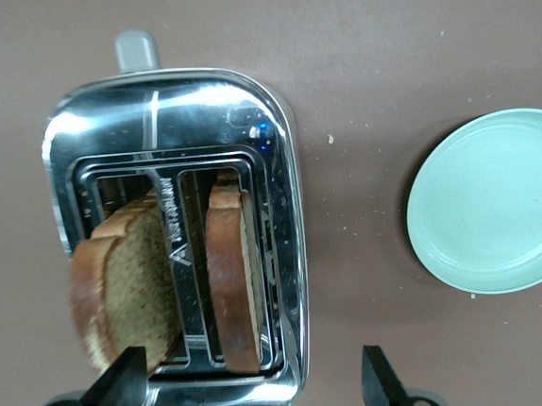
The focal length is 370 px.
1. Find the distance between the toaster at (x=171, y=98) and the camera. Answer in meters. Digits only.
0.204
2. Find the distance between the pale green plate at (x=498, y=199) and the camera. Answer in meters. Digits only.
0.385
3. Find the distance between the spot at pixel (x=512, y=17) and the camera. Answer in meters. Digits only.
0.344
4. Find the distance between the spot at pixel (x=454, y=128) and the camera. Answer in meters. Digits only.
0.374
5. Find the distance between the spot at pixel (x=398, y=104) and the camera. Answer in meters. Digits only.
0.371
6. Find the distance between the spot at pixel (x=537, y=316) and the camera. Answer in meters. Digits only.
0.429
